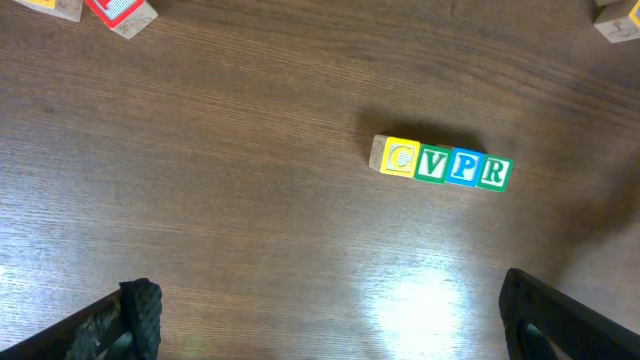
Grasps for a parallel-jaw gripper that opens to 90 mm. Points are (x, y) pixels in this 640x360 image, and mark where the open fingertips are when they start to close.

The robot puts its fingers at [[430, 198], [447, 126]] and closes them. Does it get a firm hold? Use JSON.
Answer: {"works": true}

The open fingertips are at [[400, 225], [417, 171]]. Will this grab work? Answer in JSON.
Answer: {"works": false, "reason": "finger_hits_object"}

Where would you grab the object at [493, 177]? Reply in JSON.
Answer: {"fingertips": [[428, 190], [441, 132]]}

